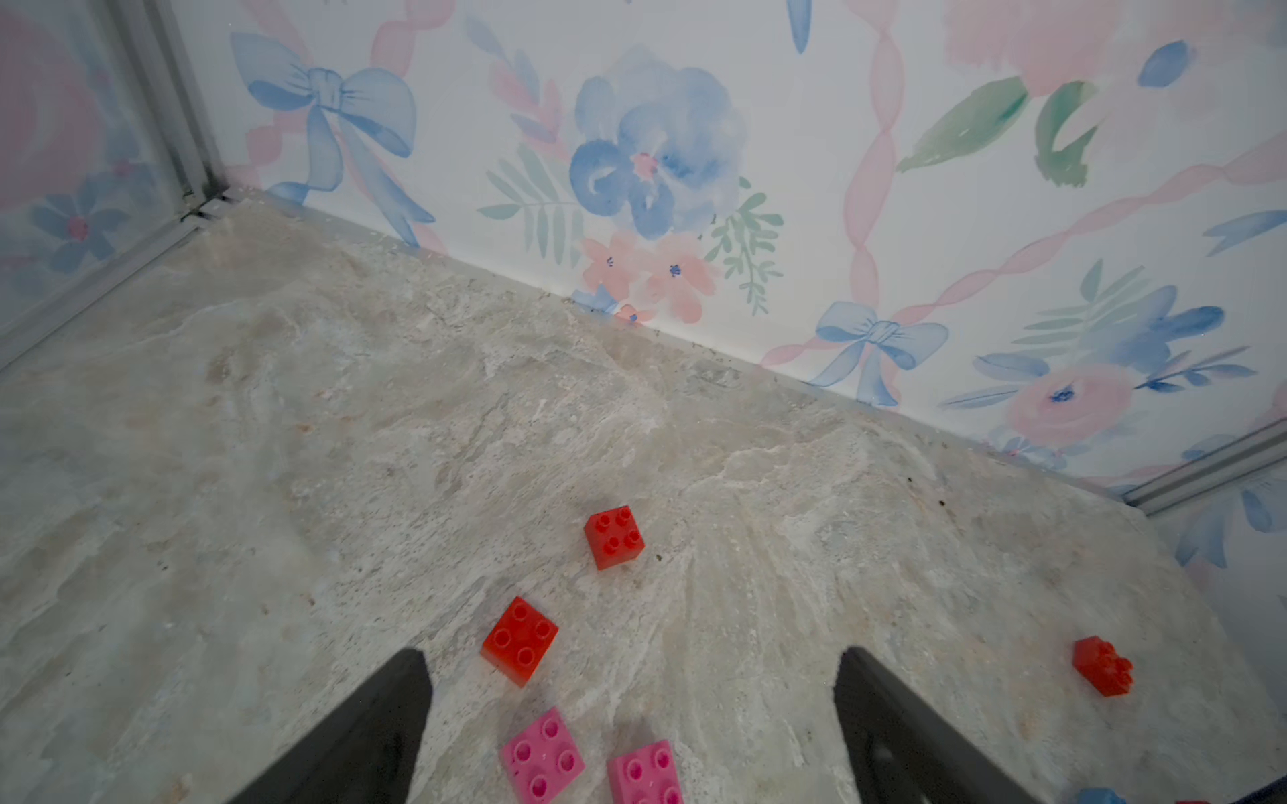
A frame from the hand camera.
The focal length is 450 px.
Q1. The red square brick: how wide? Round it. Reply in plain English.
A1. About 3 cm.

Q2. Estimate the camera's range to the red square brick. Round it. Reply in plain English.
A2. I'd estimate 25 cm.

